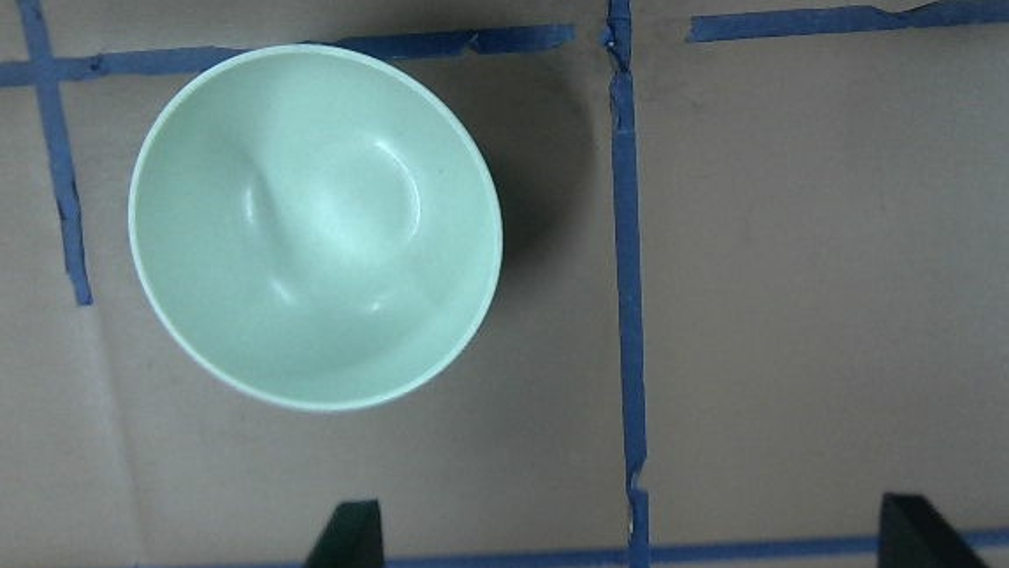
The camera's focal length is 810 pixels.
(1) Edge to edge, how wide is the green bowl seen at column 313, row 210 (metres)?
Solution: 0.13 m
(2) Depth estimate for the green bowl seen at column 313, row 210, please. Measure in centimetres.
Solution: 34 cm
